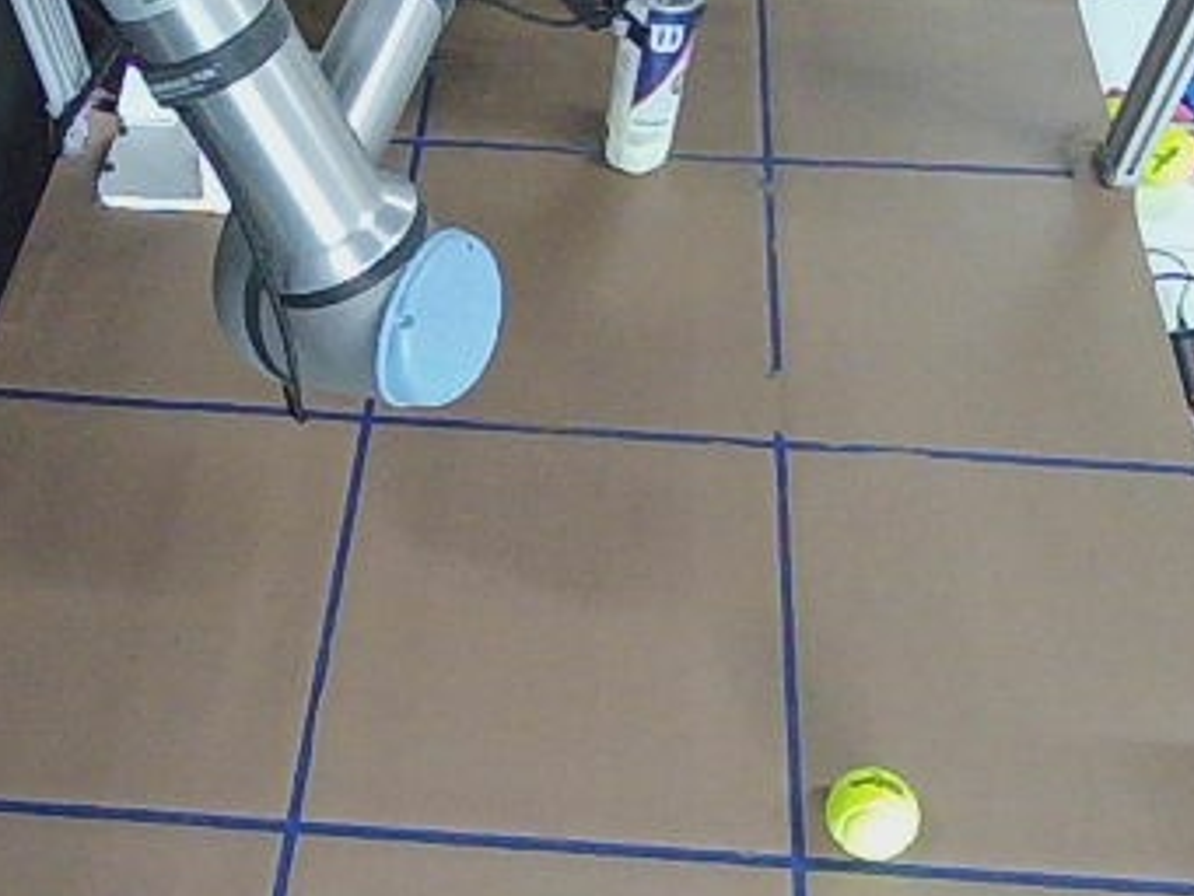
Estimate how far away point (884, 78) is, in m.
1.562
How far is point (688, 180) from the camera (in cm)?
145.2
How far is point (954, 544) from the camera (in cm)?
117.7
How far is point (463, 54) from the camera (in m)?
1.575
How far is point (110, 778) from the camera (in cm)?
104.8
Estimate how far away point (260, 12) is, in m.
0.706
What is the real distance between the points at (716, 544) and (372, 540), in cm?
31.3
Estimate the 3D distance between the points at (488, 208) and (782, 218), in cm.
32.2
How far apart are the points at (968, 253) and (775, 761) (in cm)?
63.6
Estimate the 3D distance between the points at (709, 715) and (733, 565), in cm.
15.0
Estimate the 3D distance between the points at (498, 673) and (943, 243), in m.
0.697
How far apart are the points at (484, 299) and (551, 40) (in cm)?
83.8
